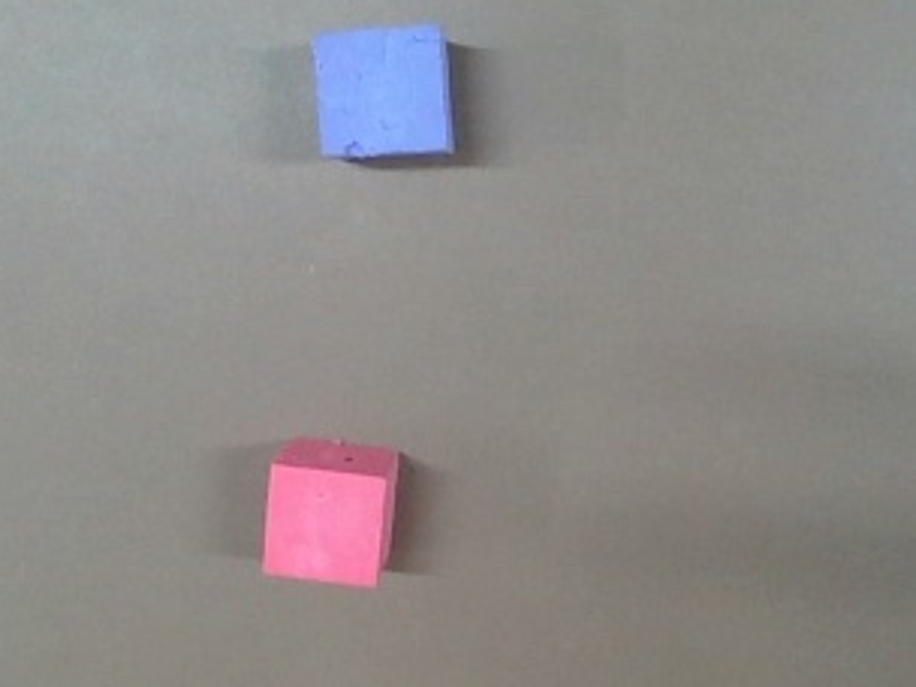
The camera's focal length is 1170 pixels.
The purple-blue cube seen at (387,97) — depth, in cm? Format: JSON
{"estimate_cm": 56.2}
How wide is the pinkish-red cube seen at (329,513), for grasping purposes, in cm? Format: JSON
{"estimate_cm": 6.5}
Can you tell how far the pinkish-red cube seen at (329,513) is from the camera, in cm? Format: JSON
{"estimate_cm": 59.6}
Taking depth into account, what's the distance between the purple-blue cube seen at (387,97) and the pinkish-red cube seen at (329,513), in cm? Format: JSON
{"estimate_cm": 20.9}
